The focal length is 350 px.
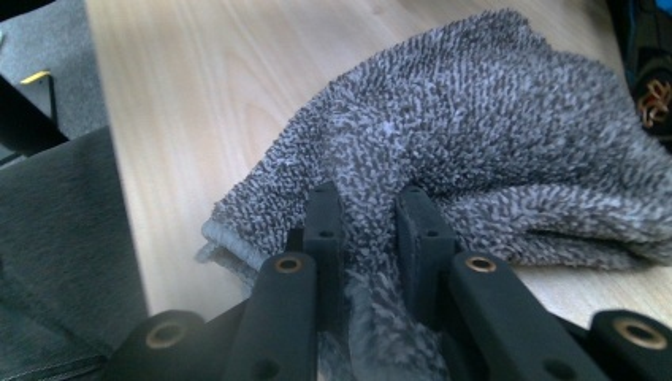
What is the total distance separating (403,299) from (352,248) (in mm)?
17

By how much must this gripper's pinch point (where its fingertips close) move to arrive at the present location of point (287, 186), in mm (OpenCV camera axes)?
(-23, -8, -9)

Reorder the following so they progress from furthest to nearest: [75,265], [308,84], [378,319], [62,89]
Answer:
[62,89] > [75,265] > [308,84] > [378,319]

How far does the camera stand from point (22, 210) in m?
0.25

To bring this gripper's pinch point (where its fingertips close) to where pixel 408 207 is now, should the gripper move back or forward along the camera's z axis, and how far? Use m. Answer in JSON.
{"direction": "back", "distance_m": 0.028}

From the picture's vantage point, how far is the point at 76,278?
0.772 ft

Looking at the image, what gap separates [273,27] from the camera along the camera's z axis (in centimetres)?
18.8

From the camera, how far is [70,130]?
1158 millimetres

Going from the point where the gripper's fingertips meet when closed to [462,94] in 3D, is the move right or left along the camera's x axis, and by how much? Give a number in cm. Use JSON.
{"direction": "right", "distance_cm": 2.6}

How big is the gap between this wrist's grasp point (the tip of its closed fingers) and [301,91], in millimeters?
81

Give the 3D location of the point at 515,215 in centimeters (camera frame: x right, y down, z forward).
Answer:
(4.8, 0.7, 9.2)

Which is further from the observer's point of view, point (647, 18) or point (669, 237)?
point (647, 18)

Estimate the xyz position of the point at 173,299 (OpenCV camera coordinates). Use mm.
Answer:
(-65, 44, 138)

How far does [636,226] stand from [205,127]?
16.7 centimetres

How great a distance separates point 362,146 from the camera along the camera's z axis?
0.10m

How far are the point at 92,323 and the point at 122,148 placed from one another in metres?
0.14

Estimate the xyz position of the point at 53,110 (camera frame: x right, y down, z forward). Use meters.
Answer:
(-1.004, -0.283, 1.215)

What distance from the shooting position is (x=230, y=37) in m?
0.19

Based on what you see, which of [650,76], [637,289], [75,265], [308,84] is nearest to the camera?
[637,289]

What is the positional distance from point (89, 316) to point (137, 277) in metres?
0.04

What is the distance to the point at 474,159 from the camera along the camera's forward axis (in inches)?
3.69

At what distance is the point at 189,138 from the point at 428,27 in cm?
12.9

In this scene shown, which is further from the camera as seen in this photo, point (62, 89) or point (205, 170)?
point (62, 89)

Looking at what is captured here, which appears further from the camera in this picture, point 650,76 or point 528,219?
point 650,76

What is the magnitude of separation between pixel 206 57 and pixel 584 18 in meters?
0.19

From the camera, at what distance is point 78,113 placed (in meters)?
1.18

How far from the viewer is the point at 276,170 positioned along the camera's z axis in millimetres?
104
